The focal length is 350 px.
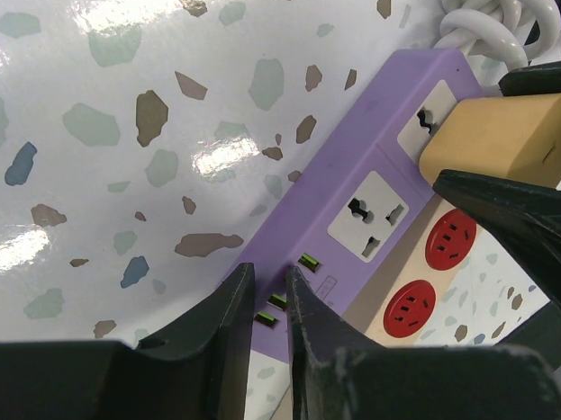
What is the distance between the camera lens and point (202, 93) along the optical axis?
0.457 feet

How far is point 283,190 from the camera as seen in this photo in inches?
6.66

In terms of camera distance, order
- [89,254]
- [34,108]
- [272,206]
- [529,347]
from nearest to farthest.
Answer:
[34,108], [89,254], [272,206], [529,347]

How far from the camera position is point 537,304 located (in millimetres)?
329

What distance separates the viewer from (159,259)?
0.155 meters

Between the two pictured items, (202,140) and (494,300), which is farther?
(494,300)

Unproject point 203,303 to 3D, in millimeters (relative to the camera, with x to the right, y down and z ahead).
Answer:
(-22, 26, 98)

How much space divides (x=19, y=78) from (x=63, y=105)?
1.4 centimetres

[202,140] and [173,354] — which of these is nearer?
[173,354]

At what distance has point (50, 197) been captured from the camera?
129mm

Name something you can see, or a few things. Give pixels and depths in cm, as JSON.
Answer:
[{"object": "plug", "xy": [503, 138], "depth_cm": 12.3}]

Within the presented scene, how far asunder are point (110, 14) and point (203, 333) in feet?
0.358

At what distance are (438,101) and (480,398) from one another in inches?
5.69

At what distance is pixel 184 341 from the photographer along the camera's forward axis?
0.236 ft

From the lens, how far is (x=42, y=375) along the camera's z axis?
0.032 metres

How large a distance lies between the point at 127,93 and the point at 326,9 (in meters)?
0.089

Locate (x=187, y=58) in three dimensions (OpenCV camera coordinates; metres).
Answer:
(-0.035, -0.057, 0.133)

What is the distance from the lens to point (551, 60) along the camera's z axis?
0.716 ft
